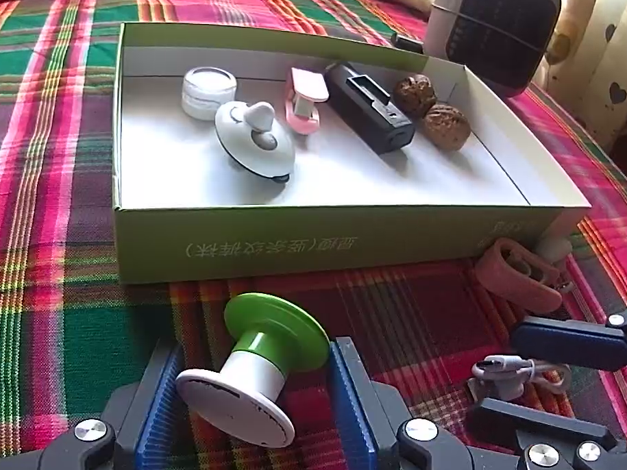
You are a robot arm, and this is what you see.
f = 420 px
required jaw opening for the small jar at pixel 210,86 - 2.6 cm
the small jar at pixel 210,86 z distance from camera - 19.6 cm
